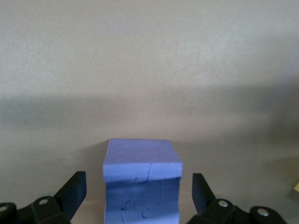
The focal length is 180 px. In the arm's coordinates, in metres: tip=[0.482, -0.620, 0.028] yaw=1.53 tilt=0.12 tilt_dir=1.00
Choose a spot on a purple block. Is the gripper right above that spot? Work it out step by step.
Purple block: pixel (142, 187)
Going straight down, the gripper lands at: (139, 182)
Gap right in the image ≈ 0.002 m
Gap up in the image ≈ 0.011 m, after correcting for the viewing angle (in raw pixels, the point is below the landing spot)
Image right, in the arm's axes = (cos(yaw), sin(yaw)) = (cos(1.53), sin(1.53)) = (0.041, 0.999)
Image up, in the arm's axes = (-sin(yaw), cos(yaw)) = (-0.999, 0.041)
Move = gap right · image right + gap up · image up = 0.002 · (0.041, 0.999) + 0.011 · (-0.999, 0.041) = (-0.011, 0.002) m
Goal = tip + move = (0.482, -0.620) + (-0.011, 0.002) = (0.471, -0.618) m
Distance to move = √((-0.011)² + 0.002²) = 0.011 m
Lined up (within 0.02 m)? 0.011 < 0.02, so yes
